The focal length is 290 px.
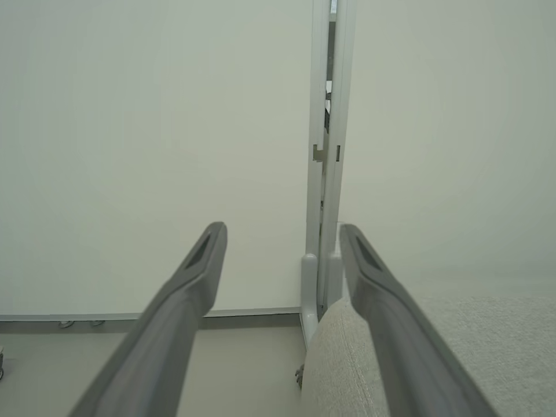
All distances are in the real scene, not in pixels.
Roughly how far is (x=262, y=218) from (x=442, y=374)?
2.002ft

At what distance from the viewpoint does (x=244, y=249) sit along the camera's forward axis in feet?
2.248

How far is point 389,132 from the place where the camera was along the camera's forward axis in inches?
24.35

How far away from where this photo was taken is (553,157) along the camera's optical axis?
647 mm

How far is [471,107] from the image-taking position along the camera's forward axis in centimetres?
60.6

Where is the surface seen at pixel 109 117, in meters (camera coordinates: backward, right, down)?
(-0.567, -0.346, -0.186)

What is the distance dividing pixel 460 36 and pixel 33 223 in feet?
3.303

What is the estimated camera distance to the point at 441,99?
600 millimetres

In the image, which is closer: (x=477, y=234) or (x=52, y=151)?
(x=52, y=151)

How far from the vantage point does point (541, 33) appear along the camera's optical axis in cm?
56.3

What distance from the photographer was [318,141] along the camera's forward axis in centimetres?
62.2

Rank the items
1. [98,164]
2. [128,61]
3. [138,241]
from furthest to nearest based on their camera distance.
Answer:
[138,241] → [98,164] → [128,61]

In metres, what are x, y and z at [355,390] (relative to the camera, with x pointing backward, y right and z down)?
(-0.268, 0.074, 0.173)

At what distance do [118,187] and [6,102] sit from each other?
0.891 ft

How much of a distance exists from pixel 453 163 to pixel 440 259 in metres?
0.245

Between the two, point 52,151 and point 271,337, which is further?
point 271,337

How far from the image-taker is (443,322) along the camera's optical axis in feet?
1.001

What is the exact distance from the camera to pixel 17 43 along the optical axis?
50.6 cm

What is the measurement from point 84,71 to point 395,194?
70.4 centimetres

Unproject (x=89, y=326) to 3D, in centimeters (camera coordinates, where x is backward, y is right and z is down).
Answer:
(-77.4, -53.1, 33.5)

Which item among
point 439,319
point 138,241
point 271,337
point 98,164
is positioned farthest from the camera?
point 271,337

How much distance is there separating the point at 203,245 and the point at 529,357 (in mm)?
321

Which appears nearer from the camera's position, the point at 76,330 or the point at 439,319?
the point at 439,319
